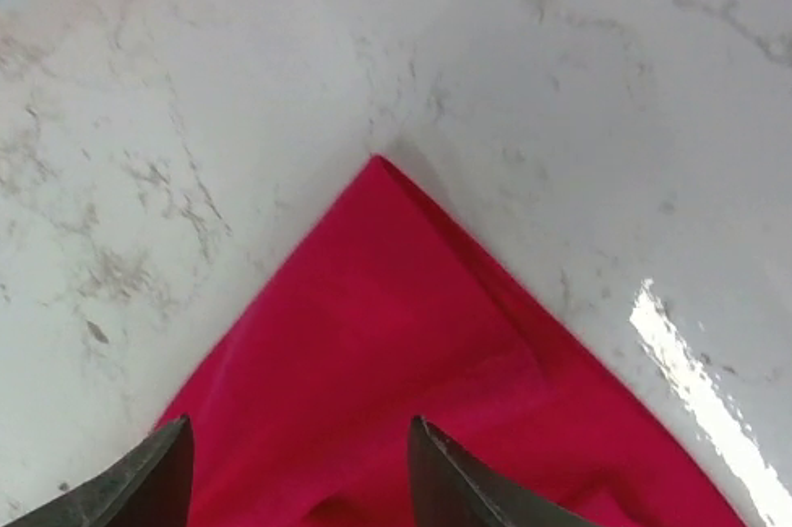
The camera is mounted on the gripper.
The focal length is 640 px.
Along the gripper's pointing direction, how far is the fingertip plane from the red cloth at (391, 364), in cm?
5.9 cm

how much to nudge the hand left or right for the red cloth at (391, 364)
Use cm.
3.2 cm right

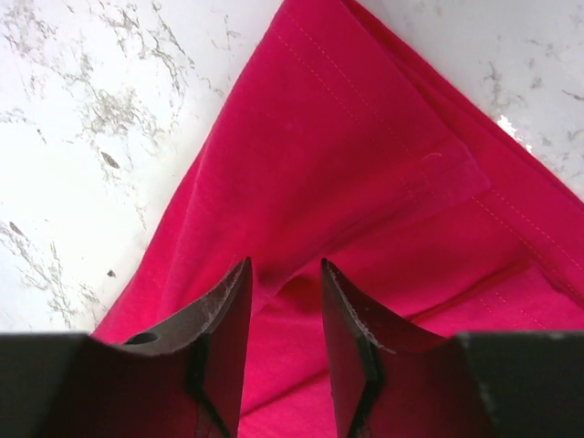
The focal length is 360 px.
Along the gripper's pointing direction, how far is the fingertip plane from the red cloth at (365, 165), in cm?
2.5 cm

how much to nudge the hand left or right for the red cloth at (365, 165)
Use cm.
3.1 cm right

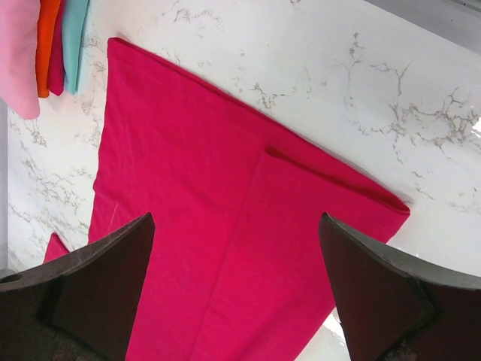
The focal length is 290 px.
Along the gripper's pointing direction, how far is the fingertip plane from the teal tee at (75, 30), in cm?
28.4 cm

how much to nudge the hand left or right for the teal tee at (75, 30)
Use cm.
19.2 cm left

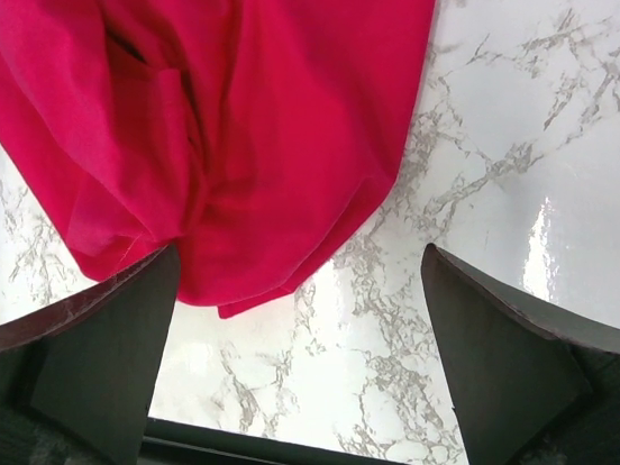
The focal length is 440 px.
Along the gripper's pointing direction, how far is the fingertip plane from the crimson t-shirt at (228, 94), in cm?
12.4 cm

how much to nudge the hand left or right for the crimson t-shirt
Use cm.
4.0 cm left

